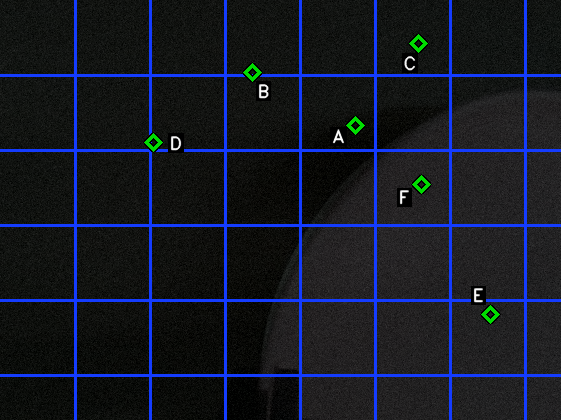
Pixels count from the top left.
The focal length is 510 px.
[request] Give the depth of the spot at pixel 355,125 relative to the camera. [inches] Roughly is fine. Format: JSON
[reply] {"value_in": 7}
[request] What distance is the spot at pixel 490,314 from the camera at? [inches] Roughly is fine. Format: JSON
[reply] {"value_in": 7}
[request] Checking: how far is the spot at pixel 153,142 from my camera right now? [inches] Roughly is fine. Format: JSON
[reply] {"value_in": 7}
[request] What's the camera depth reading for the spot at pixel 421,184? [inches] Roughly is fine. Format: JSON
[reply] {"value_in": 6}
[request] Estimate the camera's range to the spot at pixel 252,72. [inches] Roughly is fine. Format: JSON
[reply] {"value_in": 7}
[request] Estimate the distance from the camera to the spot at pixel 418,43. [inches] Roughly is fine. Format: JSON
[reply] {"value_in": 7}
